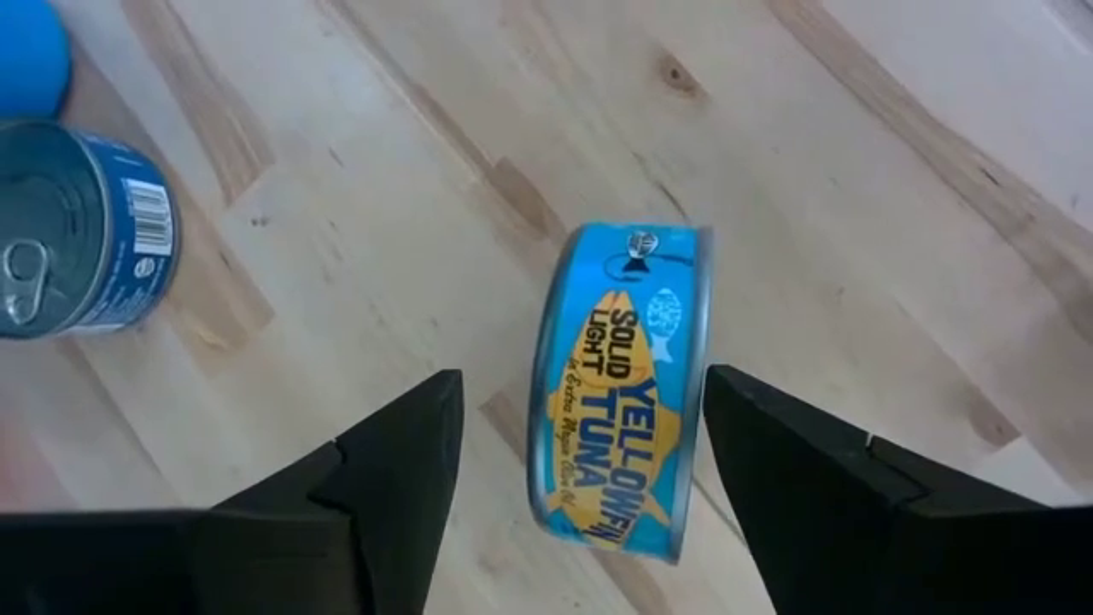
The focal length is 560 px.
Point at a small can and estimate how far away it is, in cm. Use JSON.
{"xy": [620, 352], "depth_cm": 11.1}
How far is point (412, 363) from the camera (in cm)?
20.8
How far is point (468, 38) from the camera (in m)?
0.202
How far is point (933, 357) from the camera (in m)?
0.171
